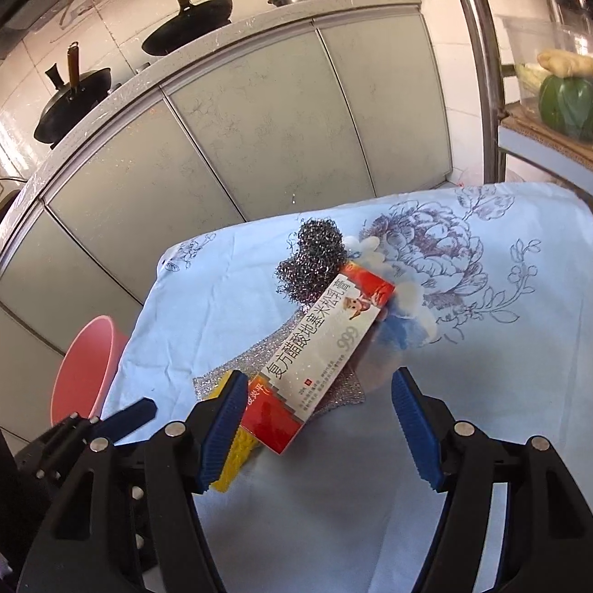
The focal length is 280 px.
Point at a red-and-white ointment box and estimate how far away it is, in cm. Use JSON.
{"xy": [284, 394], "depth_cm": 15.5}
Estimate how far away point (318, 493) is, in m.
0.147
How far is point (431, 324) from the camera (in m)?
0.190
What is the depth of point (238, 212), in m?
0.699
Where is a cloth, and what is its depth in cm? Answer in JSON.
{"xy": [507, 322], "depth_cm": 16.7}
